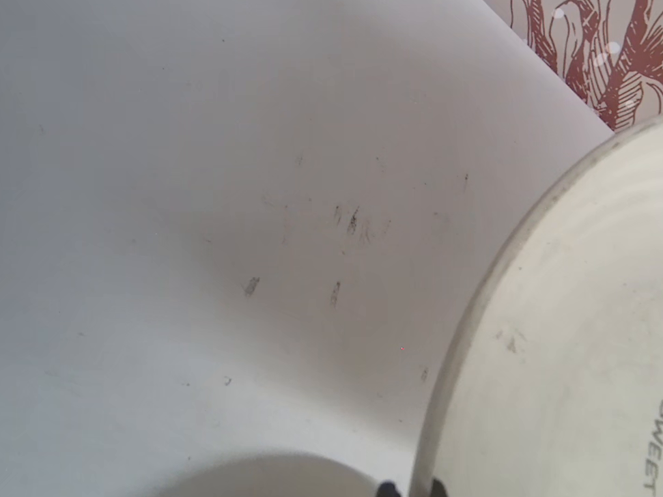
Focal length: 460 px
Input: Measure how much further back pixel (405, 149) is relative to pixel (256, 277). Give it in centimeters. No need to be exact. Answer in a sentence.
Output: The camera's distance to pixel (405, 149) is greater than its distance to pixel (256, 277) by 5 cm.
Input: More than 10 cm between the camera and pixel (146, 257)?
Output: yes
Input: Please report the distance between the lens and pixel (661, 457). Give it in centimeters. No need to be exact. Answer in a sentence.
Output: From the viewpoint of this photo, pixel (661, 457) is 12 cm away.
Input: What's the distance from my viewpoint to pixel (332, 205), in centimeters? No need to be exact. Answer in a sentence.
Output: Pixel (332, 205) has a depth from the camera of 24 cm.
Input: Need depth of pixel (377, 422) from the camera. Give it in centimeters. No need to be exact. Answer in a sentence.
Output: Pixel (377, 422) lies at roughly 22 cm from the camera.
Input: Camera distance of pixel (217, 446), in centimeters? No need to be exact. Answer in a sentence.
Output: The camera is separated from pixel (217, 446) by 19 cm.
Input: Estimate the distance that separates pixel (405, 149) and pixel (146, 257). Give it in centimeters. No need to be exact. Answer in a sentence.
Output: The distance from pixel (405, 149) to pixel (146, 257) is 15 cm.
